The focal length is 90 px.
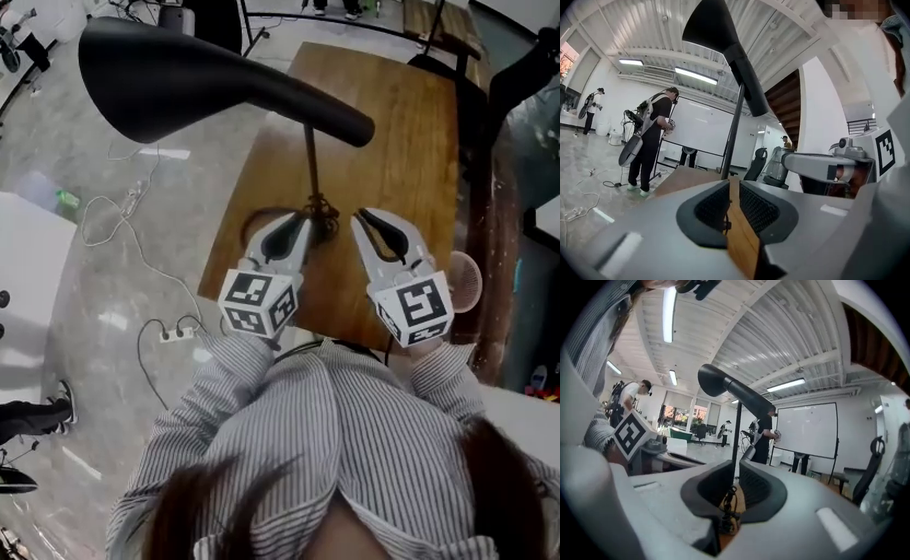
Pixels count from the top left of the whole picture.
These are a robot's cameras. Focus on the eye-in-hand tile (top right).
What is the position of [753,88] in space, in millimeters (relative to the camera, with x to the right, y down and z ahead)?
(38, -106, 171)

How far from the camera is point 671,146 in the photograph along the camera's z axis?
123.52 inches

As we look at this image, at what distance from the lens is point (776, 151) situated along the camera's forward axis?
2524mm

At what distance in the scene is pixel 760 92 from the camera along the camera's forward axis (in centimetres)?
17.8

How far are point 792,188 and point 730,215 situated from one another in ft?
3.176

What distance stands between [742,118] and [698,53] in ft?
9.160

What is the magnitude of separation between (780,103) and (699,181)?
9.220 ft

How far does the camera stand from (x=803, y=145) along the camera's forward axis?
100.5 cm

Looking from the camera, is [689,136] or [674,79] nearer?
[689,136]

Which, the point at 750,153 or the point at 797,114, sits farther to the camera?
the point at 750,153

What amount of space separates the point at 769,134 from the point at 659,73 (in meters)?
4.734

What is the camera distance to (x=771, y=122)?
3982mm

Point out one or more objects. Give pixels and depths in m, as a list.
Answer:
- pole (732, 133): 0.168 m

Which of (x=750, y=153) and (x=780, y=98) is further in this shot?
(x=750, y=153)

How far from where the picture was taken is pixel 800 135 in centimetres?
106.3

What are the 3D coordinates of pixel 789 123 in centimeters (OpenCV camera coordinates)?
(174.6, -51.4, 269.7)

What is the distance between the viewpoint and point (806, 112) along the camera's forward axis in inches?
41.20

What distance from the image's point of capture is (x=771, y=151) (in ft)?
11.942
